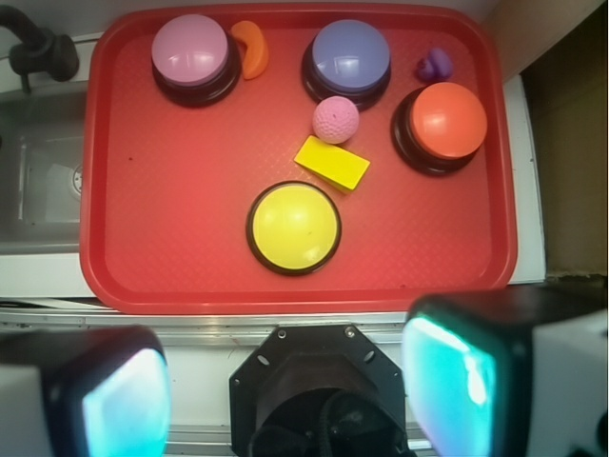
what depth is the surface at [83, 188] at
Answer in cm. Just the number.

28.5

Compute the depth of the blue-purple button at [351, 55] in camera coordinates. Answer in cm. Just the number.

27.5

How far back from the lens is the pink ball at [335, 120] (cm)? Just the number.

26.8

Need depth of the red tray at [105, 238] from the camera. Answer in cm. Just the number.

29.3

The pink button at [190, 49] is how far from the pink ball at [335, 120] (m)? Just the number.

0.147

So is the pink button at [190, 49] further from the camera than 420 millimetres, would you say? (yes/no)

no

